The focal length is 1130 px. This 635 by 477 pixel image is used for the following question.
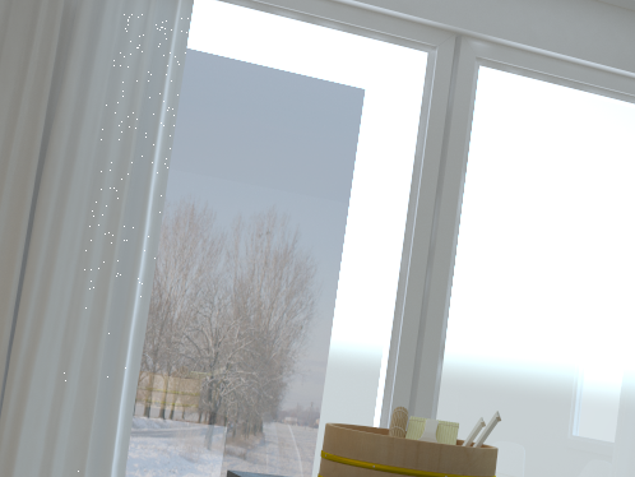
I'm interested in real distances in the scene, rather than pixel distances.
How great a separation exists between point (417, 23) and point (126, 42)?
109 cm

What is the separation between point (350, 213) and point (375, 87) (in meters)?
0.46

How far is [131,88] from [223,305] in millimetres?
773

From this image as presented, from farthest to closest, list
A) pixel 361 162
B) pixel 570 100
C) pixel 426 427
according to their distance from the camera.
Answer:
pixel 570 100 > pixel 361 162 > pixel 426 427

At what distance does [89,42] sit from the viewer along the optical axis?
350 cm

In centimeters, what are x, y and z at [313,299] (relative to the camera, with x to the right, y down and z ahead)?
(-1, 20, 384)

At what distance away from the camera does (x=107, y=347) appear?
3.47 metres

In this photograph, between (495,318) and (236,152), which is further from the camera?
(495,318)

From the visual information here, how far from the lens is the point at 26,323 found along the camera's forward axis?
3.33m

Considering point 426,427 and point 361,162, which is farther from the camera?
point 361,162

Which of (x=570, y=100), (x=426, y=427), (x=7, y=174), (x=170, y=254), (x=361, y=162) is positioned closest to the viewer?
(x=426, y=427)

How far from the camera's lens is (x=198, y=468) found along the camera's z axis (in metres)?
3.68

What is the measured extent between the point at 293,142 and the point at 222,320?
2.15 ft

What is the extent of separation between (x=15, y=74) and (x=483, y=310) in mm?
1804

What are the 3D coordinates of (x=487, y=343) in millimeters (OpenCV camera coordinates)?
(611, 376, 4050)

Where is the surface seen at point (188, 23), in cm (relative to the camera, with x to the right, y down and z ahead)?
(-42, -70, 364)

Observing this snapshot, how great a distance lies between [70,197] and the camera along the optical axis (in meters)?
3.40

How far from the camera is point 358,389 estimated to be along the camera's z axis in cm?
388

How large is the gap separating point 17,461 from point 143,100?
3.80ft

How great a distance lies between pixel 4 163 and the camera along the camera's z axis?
3.38 meters

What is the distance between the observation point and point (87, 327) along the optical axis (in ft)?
11.2

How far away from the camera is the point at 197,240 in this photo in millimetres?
3723
